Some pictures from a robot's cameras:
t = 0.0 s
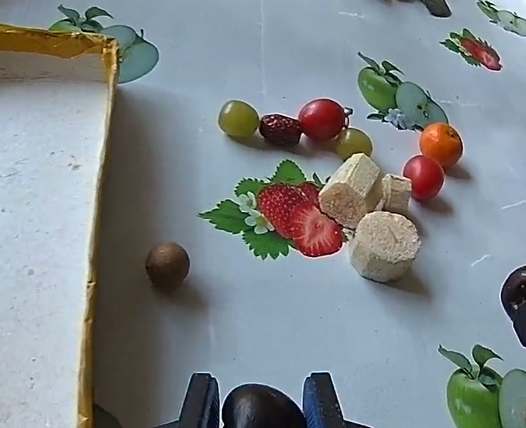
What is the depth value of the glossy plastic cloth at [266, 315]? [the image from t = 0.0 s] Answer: The depth is 23.3cm.
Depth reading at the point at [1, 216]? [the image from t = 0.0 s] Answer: Approximately 22.3cm.
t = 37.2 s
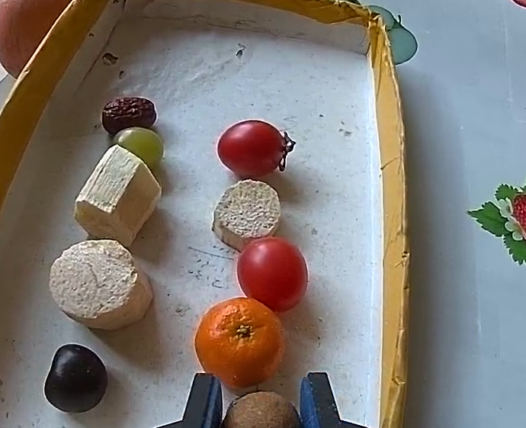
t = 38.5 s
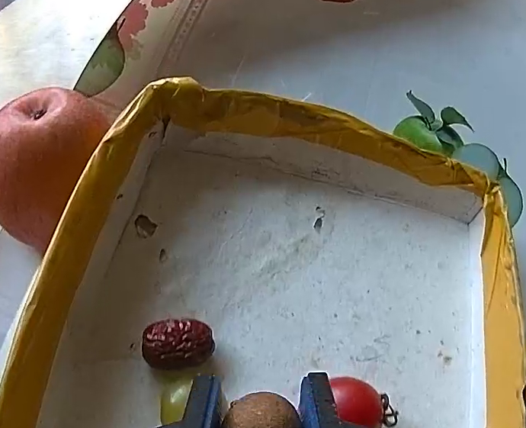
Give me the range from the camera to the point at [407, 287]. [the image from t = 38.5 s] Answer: I'd estimate 22.1cm.
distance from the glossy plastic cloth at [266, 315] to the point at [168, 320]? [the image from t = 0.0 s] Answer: They're about 5.0cm apart.
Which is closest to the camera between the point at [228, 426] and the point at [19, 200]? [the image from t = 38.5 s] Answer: Going with the point at [228, 426].
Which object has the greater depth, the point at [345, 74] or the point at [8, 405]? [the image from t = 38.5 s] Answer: The point at [345, 74], it's more distant.
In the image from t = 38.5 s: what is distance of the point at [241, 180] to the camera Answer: Close to 23.8cm.
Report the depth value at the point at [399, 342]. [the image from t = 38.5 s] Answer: 20.5cm, roughly.
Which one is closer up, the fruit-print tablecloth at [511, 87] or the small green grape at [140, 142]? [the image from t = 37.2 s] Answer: The small green grape, by the look of it.
